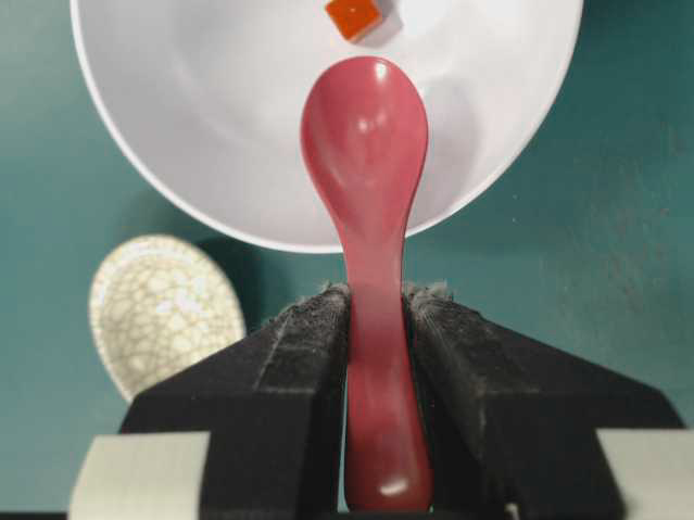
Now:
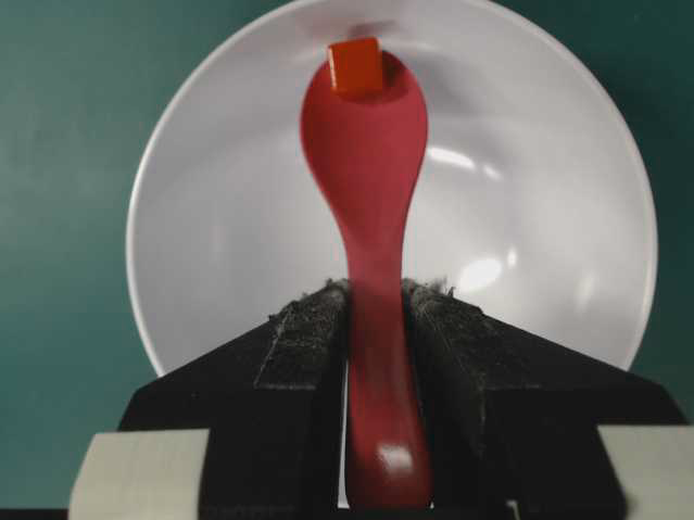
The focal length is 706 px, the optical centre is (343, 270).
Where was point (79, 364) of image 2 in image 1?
[48, 163]
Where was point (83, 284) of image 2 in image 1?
[44, 82]
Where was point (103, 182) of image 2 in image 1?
out of view
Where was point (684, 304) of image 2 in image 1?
[633, 71]
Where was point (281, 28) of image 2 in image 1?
out of view
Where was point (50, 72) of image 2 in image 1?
out of view
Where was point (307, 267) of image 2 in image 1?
[260, 45]
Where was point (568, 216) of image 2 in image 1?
out of view
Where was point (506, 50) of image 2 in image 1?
out of view
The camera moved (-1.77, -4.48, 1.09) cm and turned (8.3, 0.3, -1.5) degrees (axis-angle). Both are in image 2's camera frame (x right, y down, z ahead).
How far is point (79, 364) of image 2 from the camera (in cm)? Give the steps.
Match in image 1: (48, 163)
Lens distortion: small
Without the rotation = (48, 163) rotated by (-8.3, -0.3, 1.5) degrees = (49, 258)
Parallax in y = 258 - 364 = -106 px
Pixels from centre = 258 - 270 = -12 px
Depth = (focal length · move down - pixels from centre · move ahead) / parallax = (706 · (-4.48) - (-12) · 1.09) / (-106) = (-3162.88 - (-13.08)) / (-106) = -3149.8 / (-106) = 29.7 cm
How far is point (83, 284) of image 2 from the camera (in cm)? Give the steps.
Match in image 1: (44, 82)
Lens distortion: small
Without the rotation = (44, 82) rotated by (-8.3, -0.3, 1.5) degrees = (52, 180)
Parallax in y = 180 - 284 = -104 px
Pixels from centre = 180 - 270 = -90 px
Depth = (focal length · move down - pixels from centre · move ahead) / parallax = (706 · (-4.48) - (-90) · 1.09) / (-104) = (-3162.88 - (-98.1)) / (-104) = -3064.78 / (-104) = 29.5 cm
